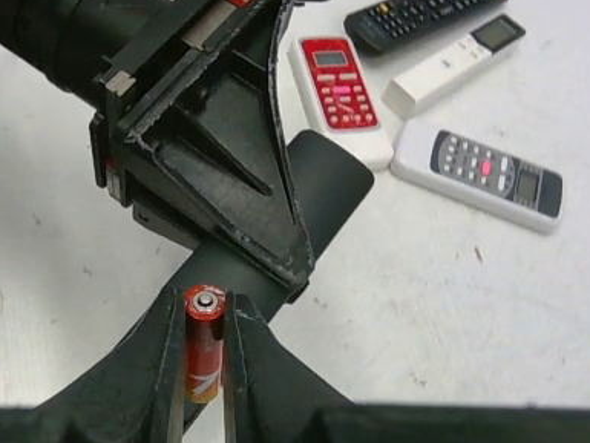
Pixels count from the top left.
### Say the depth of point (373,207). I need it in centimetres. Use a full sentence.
Point (373,207) sits 46.1 cm from the camera.

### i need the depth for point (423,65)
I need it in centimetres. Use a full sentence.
From the viewpoint of this photo, point (423,65) is 51.5 cm away.

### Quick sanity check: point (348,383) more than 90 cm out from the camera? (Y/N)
N

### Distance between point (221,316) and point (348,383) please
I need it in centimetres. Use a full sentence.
The vector from point (221,316) to point (348,383) has a length of 26.6 cm.

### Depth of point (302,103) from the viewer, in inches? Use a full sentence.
The z-distance from the camera to point (302,103) is 19.5 in.

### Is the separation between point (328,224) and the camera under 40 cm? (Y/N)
Y

